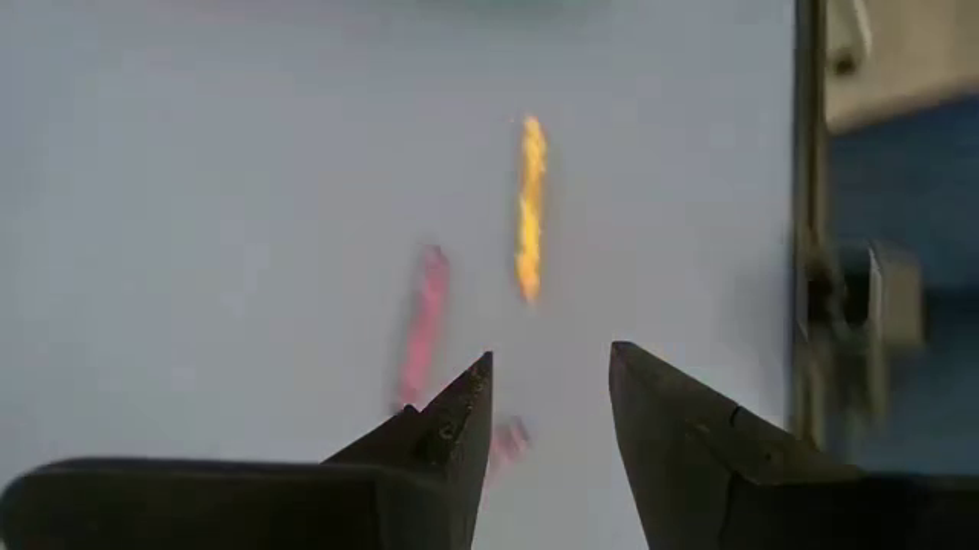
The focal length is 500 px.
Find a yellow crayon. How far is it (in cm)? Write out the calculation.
Pixel: (536, 142)
Edge pixels: (526, 300), (536, 118)
Apparent span = √((536 - 526)² + (300 - 118)²) = 182 px
Physical span ≈ 10.2 cm
Distance = focal length · physical span / apparent span = 500 · 10.2 / 182 = 28.0 cm
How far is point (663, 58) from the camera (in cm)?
29.4
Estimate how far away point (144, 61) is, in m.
0.251
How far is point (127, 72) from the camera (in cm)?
24.9
